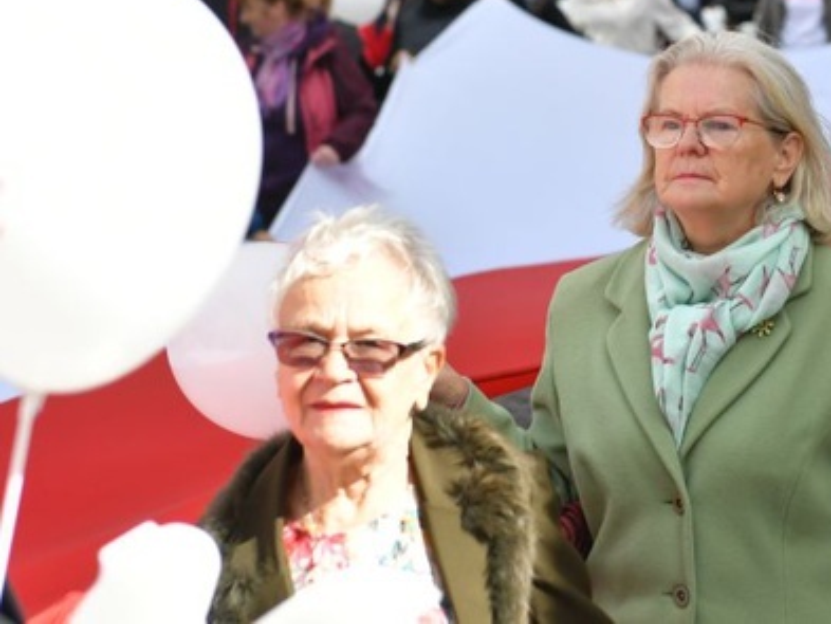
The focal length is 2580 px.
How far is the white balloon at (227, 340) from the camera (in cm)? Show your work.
Edge pixels: (246, 242), (242, 437)
Physical span: about 24.4 cm
Span in pixels = sqrt((246 - 242)^2 + (437 - 242)^2) = 195 px
Distance = focal length * physical span / span in pixels = 2580 * 24.4 / 195 = 322.8 cm
